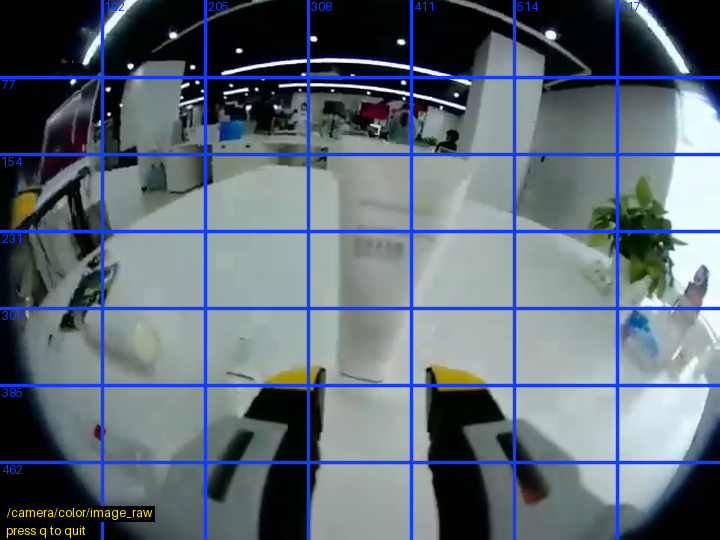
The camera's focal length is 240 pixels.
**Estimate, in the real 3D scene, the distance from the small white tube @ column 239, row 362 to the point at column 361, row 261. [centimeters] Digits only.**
17.0

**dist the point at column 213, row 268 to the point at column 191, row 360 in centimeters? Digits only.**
16.1

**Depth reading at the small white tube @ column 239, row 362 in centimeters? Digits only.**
18.2

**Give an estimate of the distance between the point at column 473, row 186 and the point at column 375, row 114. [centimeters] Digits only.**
313.1

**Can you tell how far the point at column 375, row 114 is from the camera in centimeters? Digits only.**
421.3

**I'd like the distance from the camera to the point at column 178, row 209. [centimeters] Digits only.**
44.0

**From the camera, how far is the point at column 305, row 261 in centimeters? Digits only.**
34.5

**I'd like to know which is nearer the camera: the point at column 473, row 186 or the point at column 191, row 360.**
point at column 191, row 360

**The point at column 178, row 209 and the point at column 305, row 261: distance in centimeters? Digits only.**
43.2

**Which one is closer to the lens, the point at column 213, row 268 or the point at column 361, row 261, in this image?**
point at column 361, row 261

